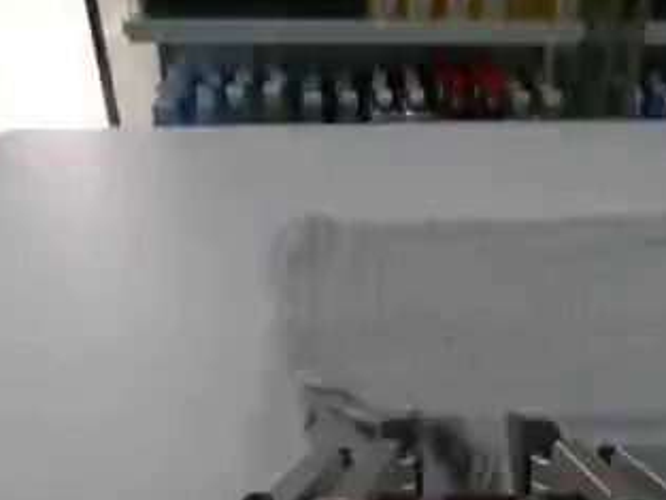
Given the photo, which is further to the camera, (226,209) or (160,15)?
(160,15)

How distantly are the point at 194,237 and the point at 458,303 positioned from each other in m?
0.195

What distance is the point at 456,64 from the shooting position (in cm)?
152.6

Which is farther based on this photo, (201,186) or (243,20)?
(243,20)

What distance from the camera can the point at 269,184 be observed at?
57.8cm

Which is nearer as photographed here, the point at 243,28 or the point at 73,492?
the point at 73,492

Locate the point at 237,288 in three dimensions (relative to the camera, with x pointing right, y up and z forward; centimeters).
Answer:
(-5.8, -2.4, 44.7)

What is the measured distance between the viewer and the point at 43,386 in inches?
14.82

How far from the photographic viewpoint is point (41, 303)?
442mm

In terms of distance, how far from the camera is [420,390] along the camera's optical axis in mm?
355

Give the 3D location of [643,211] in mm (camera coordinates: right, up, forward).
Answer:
(240, 30, 516)

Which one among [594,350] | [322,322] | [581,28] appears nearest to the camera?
[594,350]

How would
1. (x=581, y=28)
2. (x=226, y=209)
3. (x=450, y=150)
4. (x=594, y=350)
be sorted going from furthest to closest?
(x=581, y=28) > (x=450, y=150) > (x=226, y=209) > (x=594, y=350)

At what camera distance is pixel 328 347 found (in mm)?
391

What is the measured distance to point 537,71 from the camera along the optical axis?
5.148 feet

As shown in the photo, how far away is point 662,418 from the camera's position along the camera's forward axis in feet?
1.056

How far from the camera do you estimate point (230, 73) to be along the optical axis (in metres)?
1.572

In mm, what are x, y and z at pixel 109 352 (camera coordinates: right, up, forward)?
(-119, -56, 398)

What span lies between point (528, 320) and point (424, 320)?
0.203 ft

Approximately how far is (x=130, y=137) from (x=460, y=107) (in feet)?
2.960

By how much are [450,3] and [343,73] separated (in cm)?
31.0

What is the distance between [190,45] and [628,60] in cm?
94.8

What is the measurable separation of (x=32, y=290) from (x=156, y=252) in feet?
0.254
